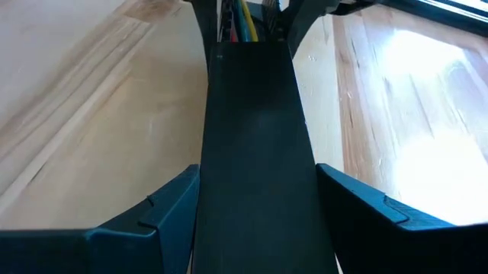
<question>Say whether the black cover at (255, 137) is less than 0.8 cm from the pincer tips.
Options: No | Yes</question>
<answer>No</answer>
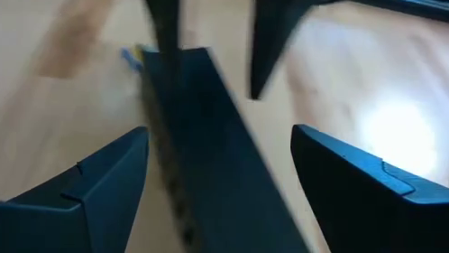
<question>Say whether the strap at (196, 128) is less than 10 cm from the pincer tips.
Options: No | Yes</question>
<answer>Yes</answer>
